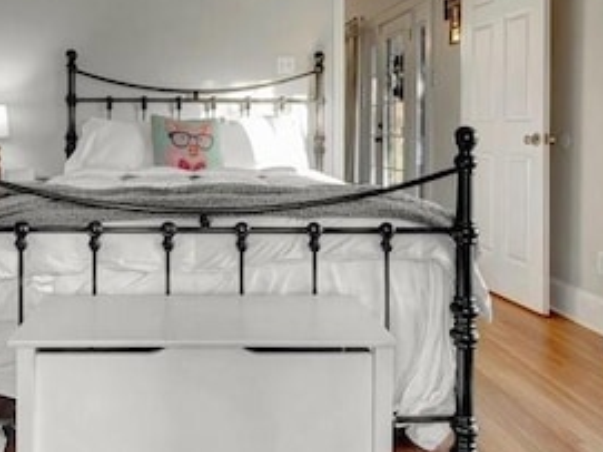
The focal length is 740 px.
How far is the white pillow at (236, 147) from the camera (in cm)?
369.3
